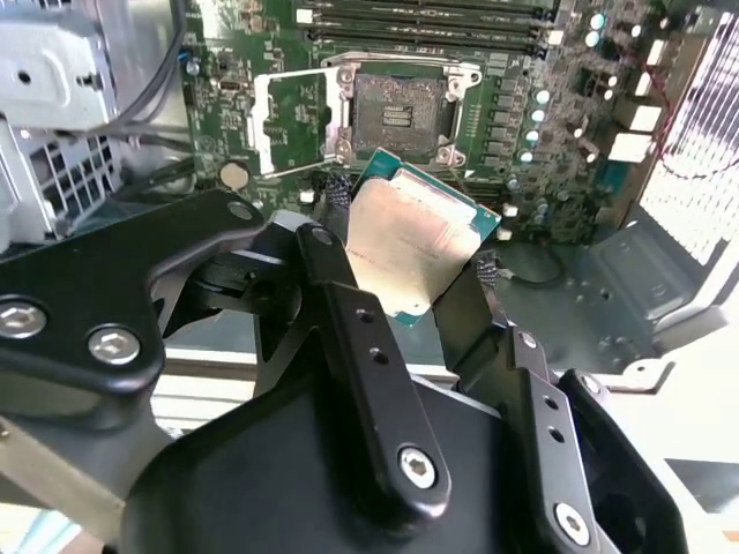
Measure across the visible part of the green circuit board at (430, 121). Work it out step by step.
Physical span ≈ 28.4 cm
Edge pixels: (189, 121), (609, 121)
Span in the image = 609 − 189 = 420 px
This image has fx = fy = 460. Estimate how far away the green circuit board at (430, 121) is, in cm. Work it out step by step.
Depth = focal length × physical span / span in the image = 460 × 28.4 / 420 = 31.1 cm
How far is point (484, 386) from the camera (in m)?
0.114
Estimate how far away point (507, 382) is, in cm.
10.3
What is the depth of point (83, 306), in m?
0.064
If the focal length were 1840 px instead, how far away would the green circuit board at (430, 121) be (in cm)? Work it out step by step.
Depth = focal length × physical span / span in the image = 1840 × 28.4 / 420 = 124.4 cm
